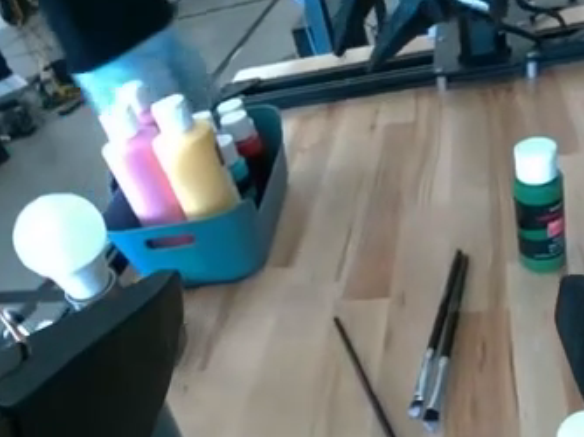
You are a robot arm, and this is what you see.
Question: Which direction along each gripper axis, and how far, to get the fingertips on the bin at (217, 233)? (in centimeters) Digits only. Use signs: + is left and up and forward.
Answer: 9.7, -12.1, 33.4

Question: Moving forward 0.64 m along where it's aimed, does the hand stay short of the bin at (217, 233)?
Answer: no

